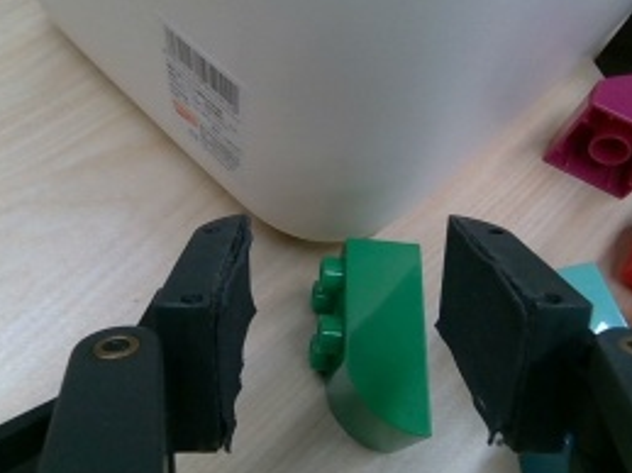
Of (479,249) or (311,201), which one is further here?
(311,201)

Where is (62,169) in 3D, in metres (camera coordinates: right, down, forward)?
(-0.083, -0.022, 0.171)

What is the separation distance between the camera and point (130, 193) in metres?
0.17

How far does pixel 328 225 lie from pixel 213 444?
3.08 inches

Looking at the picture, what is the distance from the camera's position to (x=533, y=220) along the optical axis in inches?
7.28

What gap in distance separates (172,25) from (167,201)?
0.07 m

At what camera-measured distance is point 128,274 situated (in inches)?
6.17

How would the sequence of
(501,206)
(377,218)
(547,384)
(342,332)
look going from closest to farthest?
(547,384)
(342,332)
(377,218)
(501,206)

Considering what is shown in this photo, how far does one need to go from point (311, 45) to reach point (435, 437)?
10.9 cm

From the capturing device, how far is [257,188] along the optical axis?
14.2 centimetres

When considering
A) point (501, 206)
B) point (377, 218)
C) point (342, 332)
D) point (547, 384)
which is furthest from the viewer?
point (501, 206)

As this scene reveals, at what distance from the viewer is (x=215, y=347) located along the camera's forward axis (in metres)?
0.08

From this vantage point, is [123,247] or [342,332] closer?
[342,332]

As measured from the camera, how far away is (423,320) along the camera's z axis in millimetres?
128

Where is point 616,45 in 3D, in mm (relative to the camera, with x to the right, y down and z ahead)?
(122, -78, 217)

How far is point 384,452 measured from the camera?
13.8 centimetres

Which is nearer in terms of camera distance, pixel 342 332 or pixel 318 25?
pixel 318 25

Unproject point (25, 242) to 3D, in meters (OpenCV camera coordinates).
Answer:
(-0.087, 0.002, 0.157)

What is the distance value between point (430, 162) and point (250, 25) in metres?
0.06

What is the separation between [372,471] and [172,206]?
9.9 centimetres

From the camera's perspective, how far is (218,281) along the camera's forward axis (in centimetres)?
8.2

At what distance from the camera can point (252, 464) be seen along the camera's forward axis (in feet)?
0.45
